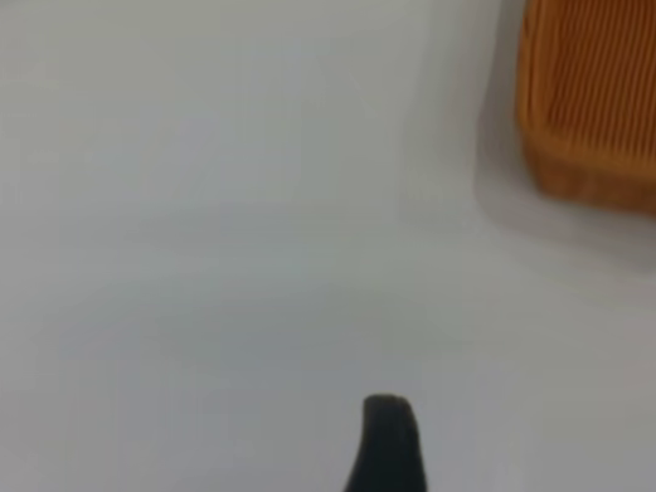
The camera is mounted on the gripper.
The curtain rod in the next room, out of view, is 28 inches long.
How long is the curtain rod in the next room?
The curtain rod is 28 inches long.
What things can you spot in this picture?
There's an orange-brown ribbed container and a dark, blurry tapered shape on a pale surface.
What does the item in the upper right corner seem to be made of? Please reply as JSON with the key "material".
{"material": "plastic"}
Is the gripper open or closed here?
I can't tell for sure, because only one dark, blurry tip shows at the bottom edge.
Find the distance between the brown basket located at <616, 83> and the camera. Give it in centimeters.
62.4
